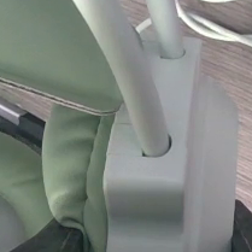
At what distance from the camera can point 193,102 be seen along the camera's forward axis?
0.10m

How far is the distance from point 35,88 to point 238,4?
0.22 metres

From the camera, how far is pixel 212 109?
0.11m

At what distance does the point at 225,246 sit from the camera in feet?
0.36

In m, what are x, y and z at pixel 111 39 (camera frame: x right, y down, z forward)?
(-0.002, -0.014, 0.085)

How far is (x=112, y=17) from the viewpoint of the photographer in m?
0.08

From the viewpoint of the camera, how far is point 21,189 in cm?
19.7

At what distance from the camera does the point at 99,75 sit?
3.88 inches

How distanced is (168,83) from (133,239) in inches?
1.26

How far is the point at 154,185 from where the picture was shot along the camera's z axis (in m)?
0.10

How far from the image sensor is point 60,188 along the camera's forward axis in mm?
114

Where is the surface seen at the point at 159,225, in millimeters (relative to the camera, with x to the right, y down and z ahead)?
(7, 19, 101)

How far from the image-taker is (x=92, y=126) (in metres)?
0.11

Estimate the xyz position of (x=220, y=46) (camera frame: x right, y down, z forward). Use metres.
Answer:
(0.056, -0.047, 0.308)
